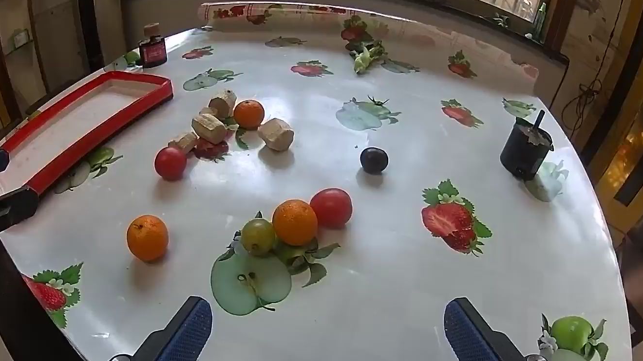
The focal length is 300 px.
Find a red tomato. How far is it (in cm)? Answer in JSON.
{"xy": [330, 204], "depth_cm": 23.3}
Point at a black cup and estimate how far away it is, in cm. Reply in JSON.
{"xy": [528, 144], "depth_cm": 30.3}
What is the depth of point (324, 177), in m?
0.290
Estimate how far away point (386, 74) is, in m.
0.506
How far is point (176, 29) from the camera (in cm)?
151.8
